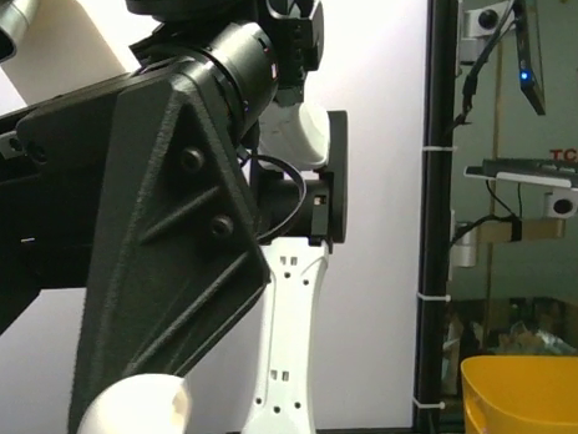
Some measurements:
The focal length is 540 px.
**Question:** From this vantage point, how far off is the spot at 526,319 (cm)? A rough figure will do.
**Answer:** approx. 286 cm

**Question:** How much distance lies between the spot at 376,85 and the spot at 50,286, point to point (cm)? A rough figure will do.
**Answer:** approx. 64 cm

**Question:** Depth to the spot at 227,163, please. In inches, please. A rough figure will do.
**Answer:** approx. 6 in

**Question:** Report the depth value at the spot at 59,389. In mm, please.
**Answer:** approx. 740 mm

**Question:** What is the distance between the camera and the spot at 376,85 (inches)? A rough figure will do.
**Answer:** approx. 31 in

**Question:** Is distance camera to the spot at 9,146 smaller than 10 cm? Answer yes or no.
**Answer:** no

